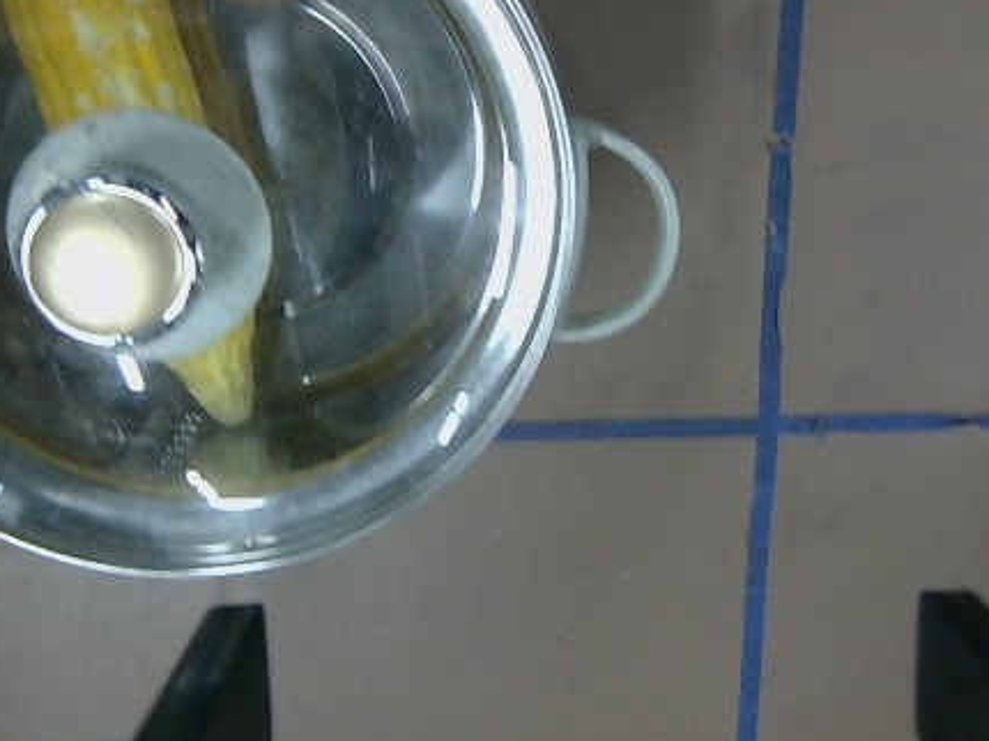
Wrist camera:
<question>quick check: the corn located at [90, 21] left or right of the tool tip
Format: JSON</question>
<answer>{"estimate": "left"}</answer>
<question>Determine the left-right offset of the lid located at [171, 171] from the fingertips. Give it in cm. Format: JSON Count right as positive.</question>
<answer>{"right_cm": -9.8}</answer>
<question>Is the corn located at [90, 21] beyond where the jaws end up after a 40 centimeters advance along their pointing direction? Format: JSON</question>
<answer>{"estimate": false}</answer>
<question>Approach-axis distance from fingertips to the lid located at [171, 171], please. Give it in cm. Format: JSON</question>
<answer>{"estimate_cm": 12.3}</answer>
